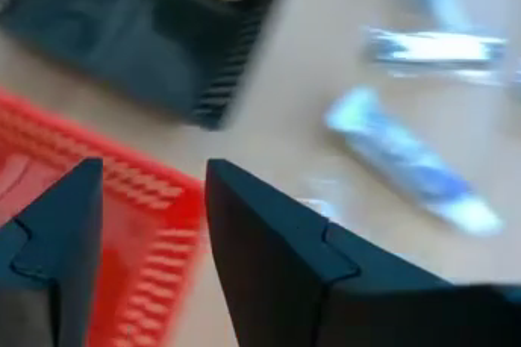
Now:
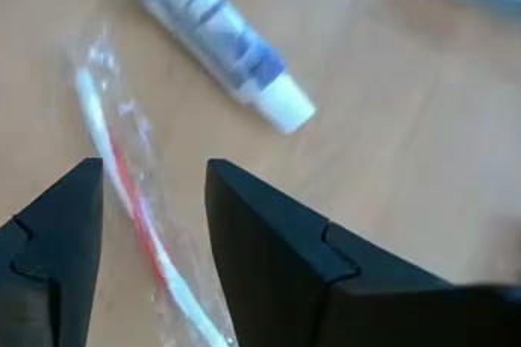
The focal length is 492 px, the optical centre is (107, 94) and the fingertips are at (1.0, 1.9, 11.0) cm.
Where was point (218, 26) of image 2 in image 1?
[417, 161]
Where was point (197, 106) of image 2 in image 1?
[399, 219]
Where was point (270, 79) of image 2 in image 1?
[460, 199]
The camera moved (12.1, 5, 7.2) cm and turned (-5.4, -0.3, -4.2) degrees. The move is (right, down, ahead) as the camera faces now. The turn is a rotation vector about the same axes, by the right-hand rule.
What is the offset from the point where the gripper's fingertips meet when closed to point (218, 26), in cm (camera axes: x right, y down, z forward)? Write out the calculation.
Same point in image 1: (417, 161)
Lens distortion: small
Without the rotation = (417, 161) rotated by (5.4, 0.3, 4.2) degrees = (413, 137)
Shift in x = 413 - 218 = 195 px
Pixels from centre = 413 - 107 = 306 px
Depth = (focal length · move right - pixels from centre · move ahead) / shift = (492 · 12.1 - 306 · 7.2) / 195 = (5953.2 - 2203.2) / 195 = 3750 / 195 = 19.2 cm
Right of the camera = (x - centre x) · depth / focal length = (218 - 107) · 19.2 / 492 = 4.3 cm
Down from the camera = (y - centre y) · depth / focal length = (26 - 94) · 19.2 / 492 = -2.7 cm
Offset = (right, down, depth) - fingertips = (4.3, -2.7, 19.2) - (1.0, 1.9, 11.0) = (3.3, -4.6, 8.2) cm
If I closed now, would that point be between the fingertips? no
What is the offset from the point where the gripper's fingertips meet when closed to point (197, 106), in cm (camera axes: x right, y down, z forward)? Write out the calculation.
Same point in image 1: (399, 219)
Lens distortion: small
Without the rotation = (399, 219) rotated by (5.4, 0.3, 4.2) degrees = (388, 192)
Shift in x = 388 - 197 = 191 px
Pixels from centre = 388 - 107 = 281 px
Depth = (focal length · move right - pixels from centre · move ahead) / shift = (492 · 12.1 - 281 · 7.2) / 191 = (5953.2 - 2023.2) / 191 = 3930 / 191 = 20.6 cm
Right of the camera = (x - centre x) · depth / focal length = (197 - 107) · 20.6 / 492 = 3.8 cm
Down from the camera = (y - centre y) · depth / focal length = (106 - 94) · 20.6 / 492 = 0.5 cm
Offset = (right, down, depth) - fingertips = (3.8, 0.5, 20.6) - (1.0, 1.9, 11.0) = (2.8, -1.4, 9.6) cm
If I closed now, would that point be between the fingertips? no
